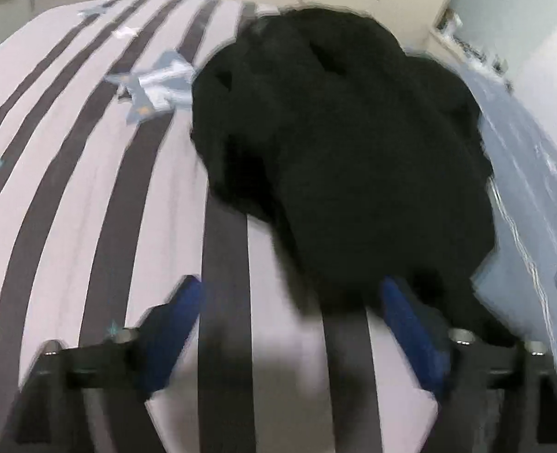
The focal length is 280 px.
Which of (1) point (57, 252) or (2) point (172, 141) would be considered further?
(2) point (172, 141)

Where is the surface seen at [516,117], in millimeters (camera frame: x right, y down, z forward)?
(793, -340, 644)

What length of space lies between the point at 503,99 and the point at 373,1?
835 millimetres

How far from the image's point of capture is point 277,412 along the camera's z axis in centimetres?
19.1

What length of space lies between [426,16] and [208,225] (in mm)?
1629

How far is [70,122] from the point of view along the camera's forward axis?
0.953 feet

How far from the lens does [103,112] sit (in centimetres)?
30.9

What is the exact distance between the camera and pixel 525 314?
27.5 centimetres

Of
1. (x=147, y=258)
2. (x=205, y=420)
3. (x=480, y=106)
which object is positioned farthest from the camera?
(x=480, y=106)

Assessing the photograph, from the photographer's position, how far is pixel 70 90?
322 mm

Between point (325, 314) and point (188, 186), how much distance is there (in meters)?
0.179

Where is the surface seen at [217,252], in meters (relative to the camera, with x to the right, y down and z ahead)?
(-0.055, 0.023, 0.249)

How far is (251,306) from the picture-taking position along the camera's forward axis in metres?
0.228

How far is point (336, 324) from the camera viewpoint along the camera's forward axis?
0.236 metres

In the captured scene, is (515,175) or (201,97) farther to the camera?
(515,175)

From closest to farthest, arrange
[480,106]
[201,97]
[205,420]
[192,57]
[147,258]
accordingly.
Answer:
[205,420], [147,258], [201,97], [192,57], [480,106]

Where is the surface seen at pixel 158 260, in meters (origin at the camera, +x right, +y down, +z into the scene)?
(-0.107, 0.032, 0.237)

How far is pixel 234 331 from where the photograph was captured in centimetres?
21.6

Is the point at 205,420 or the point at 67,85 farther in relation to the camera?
the point at 67,85

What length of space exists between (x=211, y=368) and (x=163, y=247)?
0.114 metres

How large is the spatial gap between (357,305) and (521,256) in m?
0.323

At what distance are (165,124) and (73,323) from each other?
0.814 feet

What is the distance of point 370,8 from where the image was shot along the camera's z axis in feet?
3.516
